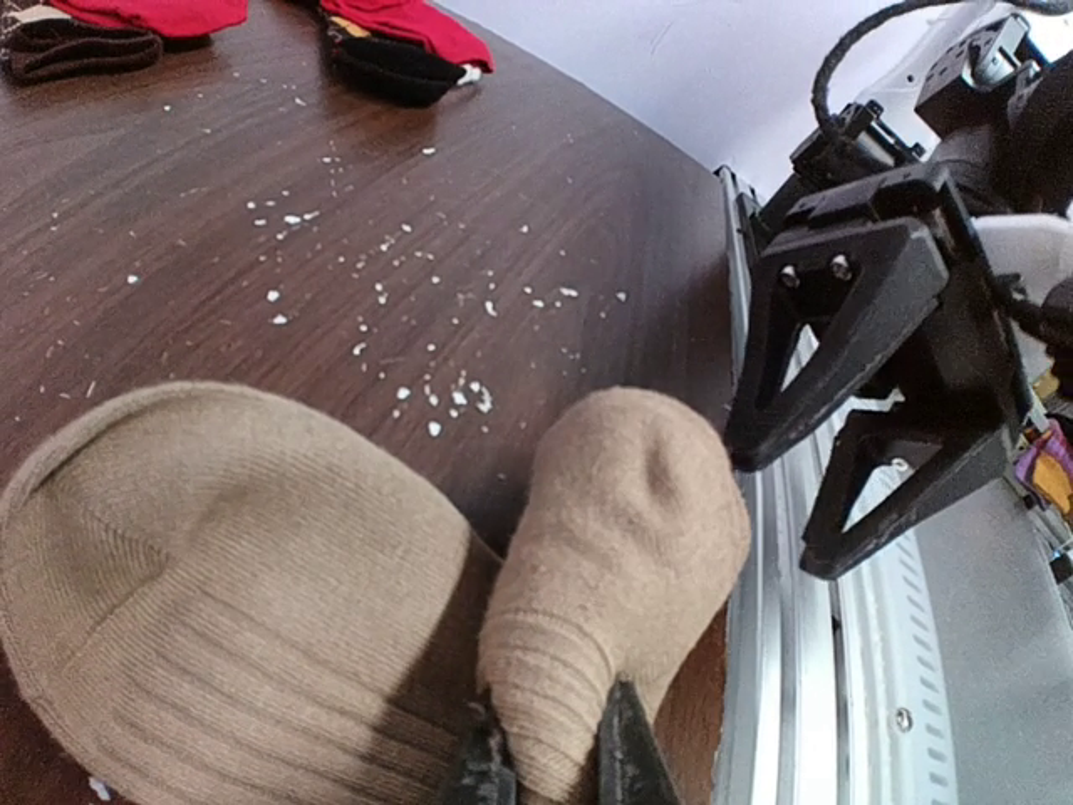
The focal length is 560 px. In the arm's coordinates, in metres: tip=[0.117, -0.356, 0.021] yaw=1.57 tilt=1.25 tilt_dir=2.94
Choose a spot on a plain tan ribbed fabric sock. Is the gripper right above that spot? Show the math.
Plain tan ribbed fabric sock: pixel (631, 540)
Going straight down, the gripper lands at: (557, 707)
Gap right in the image ≈ 0.001 m
Gap up in the image ≈ 0.024 m
Image right, in the arm's axes = (cos(yaw), sin(yaw)) = (cos(1.57), sin(1.57)) = (0.001, 1.000)
Image up, in the arm's axes = (-sin(yaw), cos(yaw)) = (-1.000, 0.001)
Move = gap right · image right + gap up · image up = 0.001 · (0.001, 1.000) + 0.024 · (-1.000, 0.001) = (-0.024, 0.001) m
New position = tip + move = (0.117, -0.356) + (-0.024, 0.001) = (0.093, -0.355) m
Distance to move = √((-0.024)² + 0.001²) = 0.024 m
Lined up (within 0.02 m)? 0.024 ≥ 0.02, so no
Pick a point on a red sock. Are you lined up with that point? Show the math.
Red sock: pixel (411, 20)
Going straight down, the gripper lands at: (557, 707)
Gap right in the image ≈ -0.122 m
Gap up in the image ≈ 0.393 m
Image right, in the arm's axes = (cos(yaw), sin(yaw)) = (cos(1.57), sin(1.57)) = (0.001, 1.000)
Image up, in the arm's axes = (-sin(yaw), cos(yaw)) = (-1.000, 0.001)
Move = gap right · image right + gap up · image up = -0.122 · (0.001, 1.000) + 0.393 · (-1.000, 0.001) = (-0.393, -0.122) m
New position = tip + move = (0.117, -0.356) + (-0.393, -0.122) = (-0.276, -0.478) m
Distance to move = √((-0.393)² + (-0.122)²) = 0.412 m
Lined up (within 0.02 m)? 0.412 ≥ 0.02, so no
